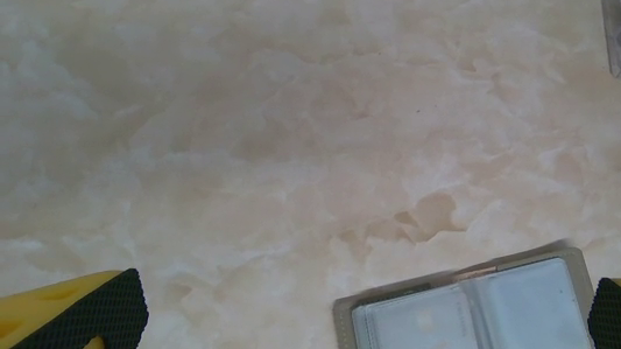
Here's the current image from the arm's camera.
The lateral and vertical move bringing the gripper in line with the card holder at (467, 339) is 5.6 centimeters right and 14.6 centimeters down.
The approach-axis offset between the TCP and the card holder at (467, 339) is 11.1 centimeters.
